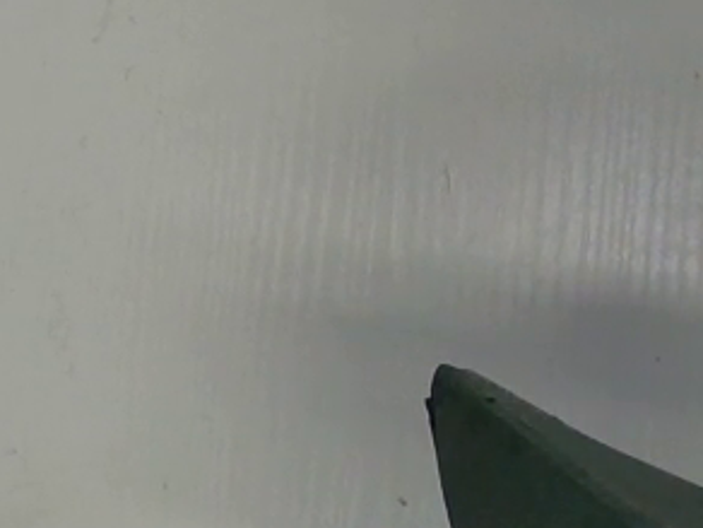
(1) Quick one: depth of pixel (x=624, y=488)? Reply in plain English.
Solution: 10.0 centimeters or so.
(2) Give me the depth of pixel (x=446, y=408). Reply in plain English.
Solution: Looks like 14.9 centimeters.
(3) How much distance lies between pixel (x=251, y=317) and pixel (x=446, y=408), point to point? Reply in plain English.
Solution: My estimate is 12.2 centimeters.
